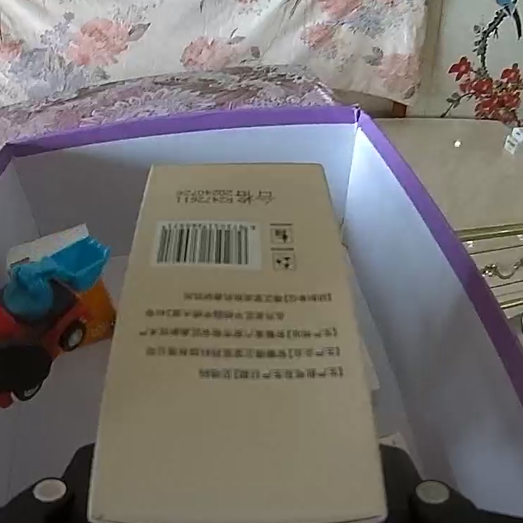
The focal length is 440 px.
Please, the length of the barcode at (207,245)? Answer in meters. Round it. 0.02 meters
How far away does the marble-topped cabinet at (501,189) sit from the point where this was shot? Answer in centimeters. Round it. 80 centimeters
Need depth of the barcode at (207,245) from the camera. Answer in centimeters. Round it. 10 centimeters
